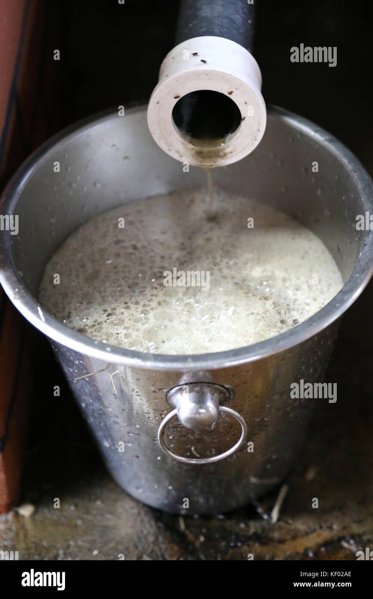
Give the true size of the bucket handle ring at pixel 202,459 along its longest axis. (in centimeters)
4.6 centimeters
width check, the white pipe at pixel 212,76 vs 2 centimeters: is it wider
yes
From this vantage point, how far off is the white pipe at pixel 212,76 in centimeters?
47.7 centimeters
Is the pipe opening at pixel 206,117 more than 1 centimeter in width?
yes
